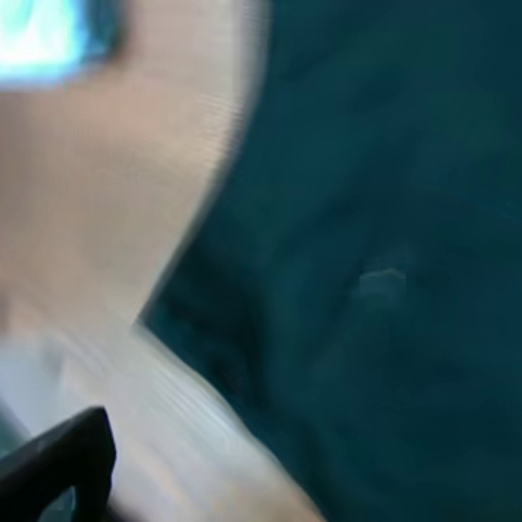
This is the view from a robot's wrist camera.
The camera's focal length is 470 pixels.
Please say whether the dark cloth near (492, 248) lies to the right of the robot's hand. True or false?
true
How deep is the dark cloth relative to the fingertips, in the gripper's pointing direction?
about 9.5 cm
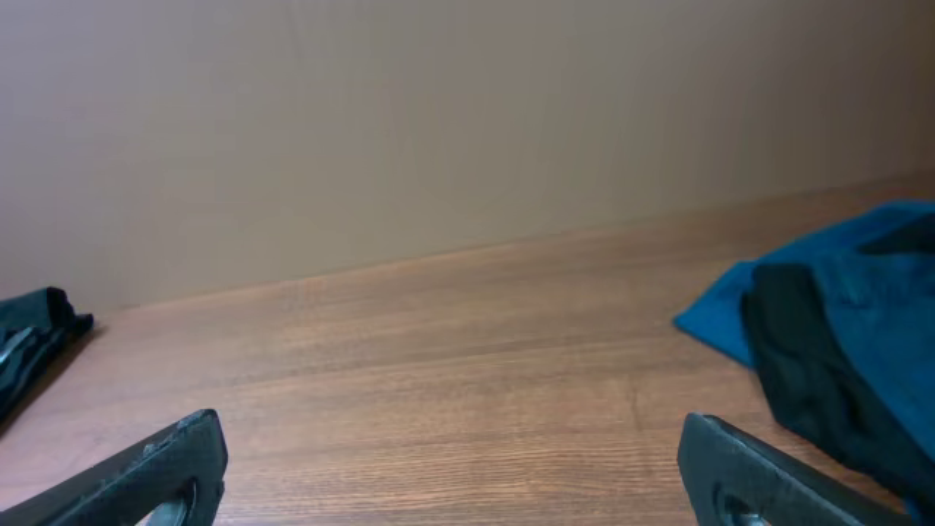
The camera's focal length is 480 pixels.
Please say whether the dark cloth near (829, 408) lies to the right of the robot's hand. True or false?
true
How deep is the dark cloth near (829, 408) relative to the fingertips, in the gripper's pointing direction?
about 14.9 cm
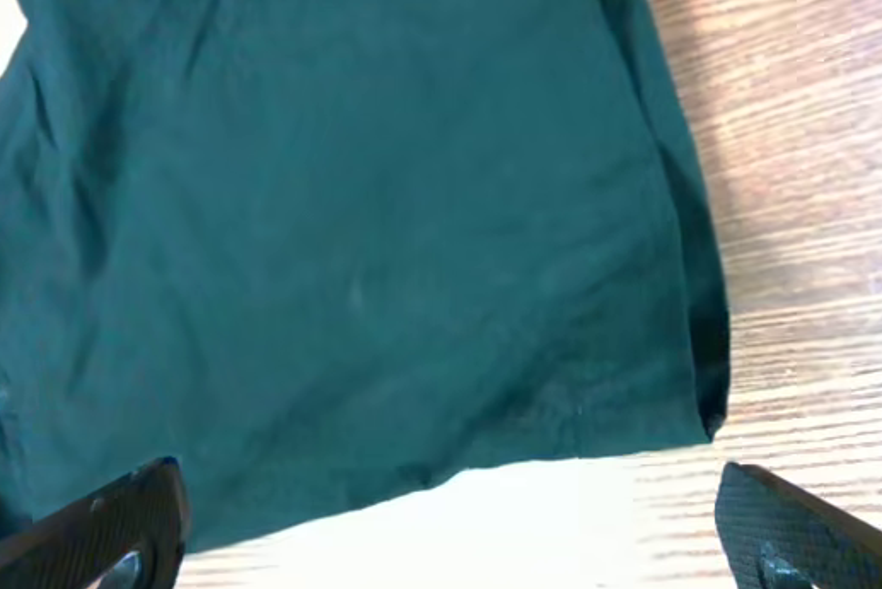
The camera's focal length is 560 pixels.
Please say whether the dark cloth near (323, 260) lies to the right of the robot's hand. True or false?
false
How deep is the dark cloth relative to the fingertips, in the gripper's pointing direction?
about 15.1 cm
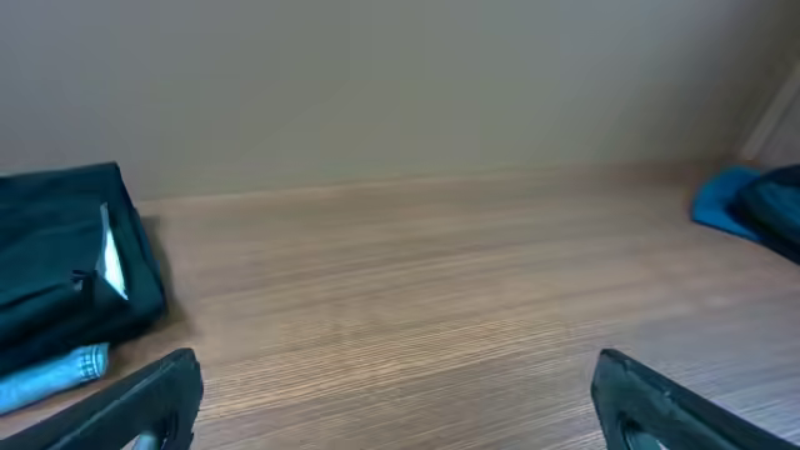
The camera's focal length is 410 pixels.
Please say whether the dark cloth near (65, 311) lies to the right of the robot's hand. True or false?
false
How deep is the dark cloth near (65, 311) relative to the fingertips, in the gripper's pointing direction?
about 14.7 cm
